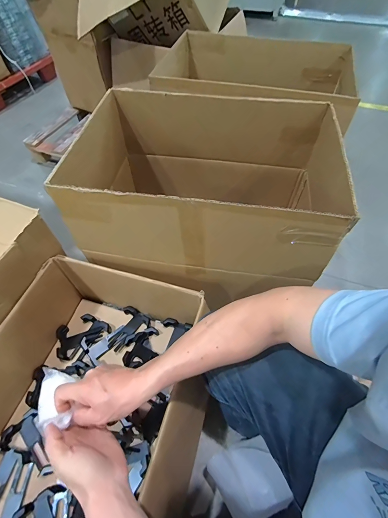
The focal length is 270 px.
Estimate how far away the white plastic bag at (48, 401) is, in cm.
42.2
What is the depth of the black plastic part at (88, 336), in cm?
73.5
